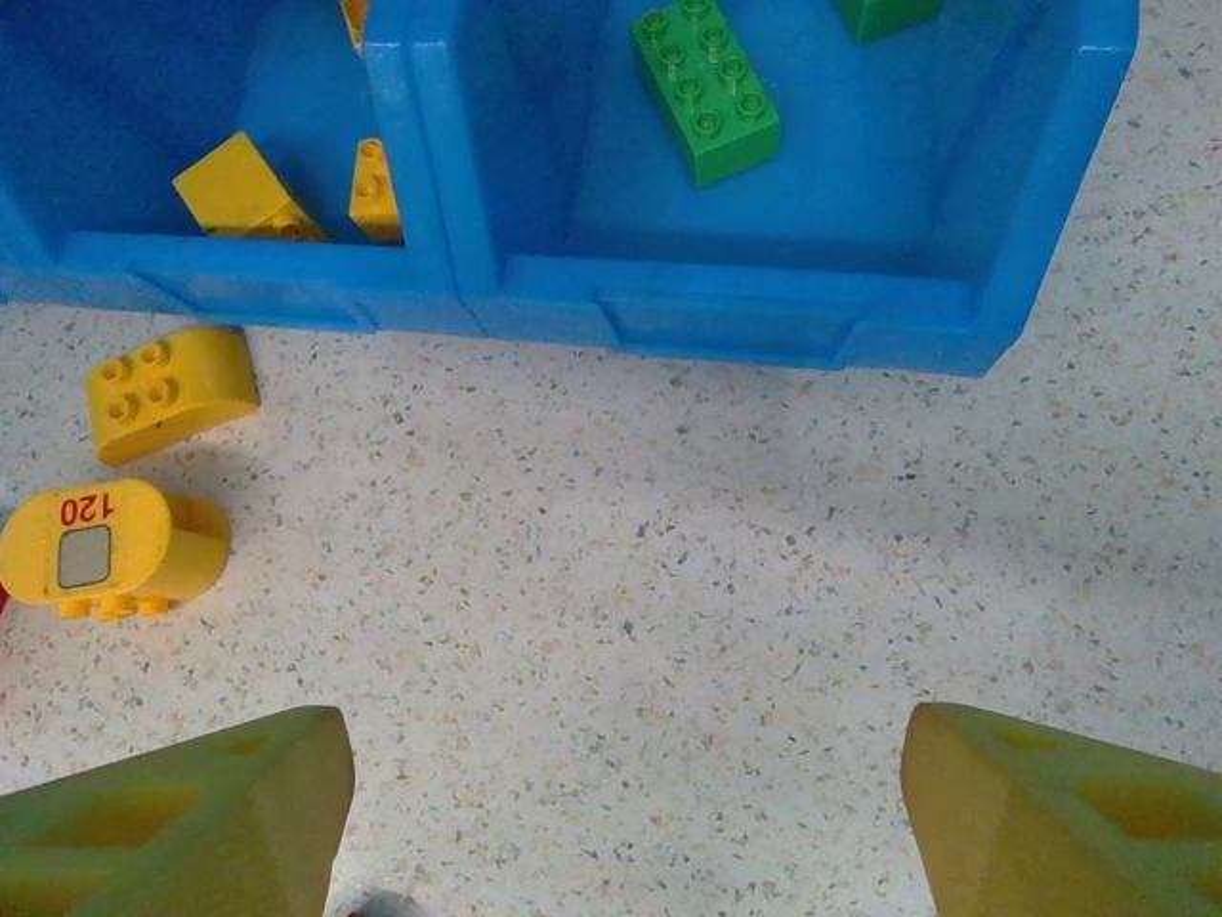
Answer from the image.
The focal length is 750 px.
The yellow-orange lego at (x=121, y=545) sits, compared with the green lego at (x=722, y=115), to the left in the photo.
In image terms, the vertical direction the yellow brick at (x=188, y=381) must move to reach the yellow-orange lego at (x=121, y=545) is down.
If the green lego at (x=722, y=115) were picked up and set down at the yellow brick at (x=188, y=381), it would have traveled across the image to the left.
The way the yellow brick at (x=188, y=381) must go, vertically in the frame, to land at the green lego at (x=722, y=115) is up.
